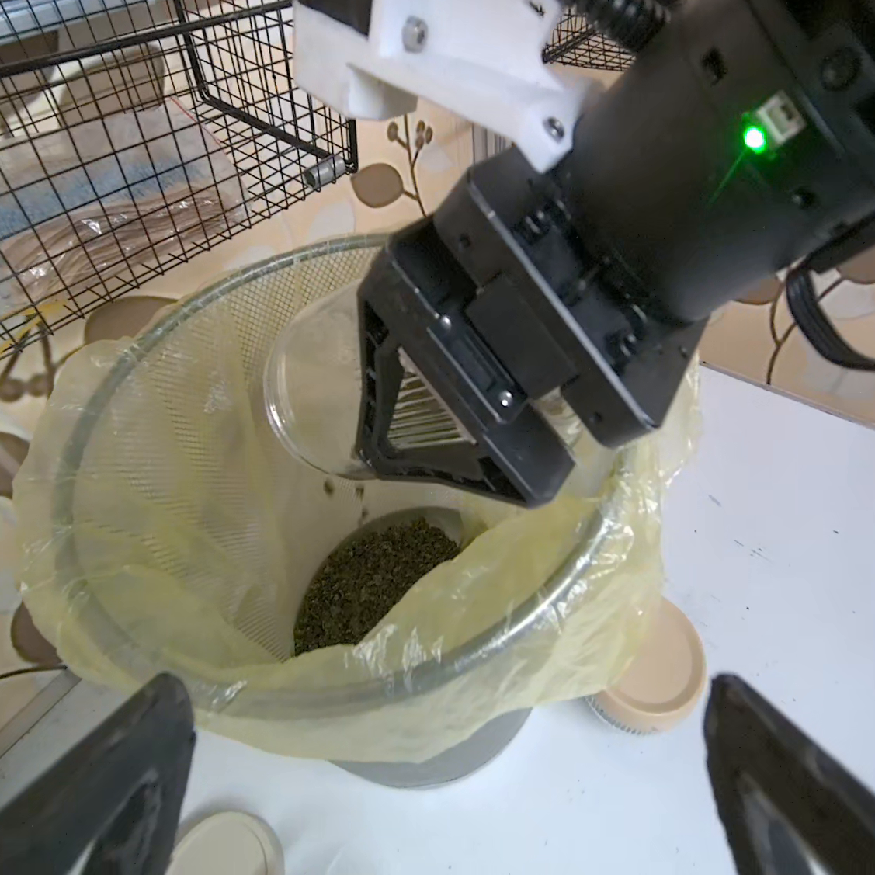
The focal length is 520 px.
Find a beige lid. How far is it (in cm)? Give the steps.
Position in the image: (649, 702)
Edges: (623, 728), (696, 629)
Size in pixels = √((696 − 623)² + (728 − 629)²) = 123 px
Real size ≈ 7.9 cm
Distance = focal length × real size ÷ size in pixels = 520 × 7.9 ÷ 123 = 33.4 cm
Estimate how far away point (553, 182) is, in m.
0.136
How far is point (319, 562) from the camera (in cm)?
44.9
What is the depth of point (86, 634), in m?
0.179
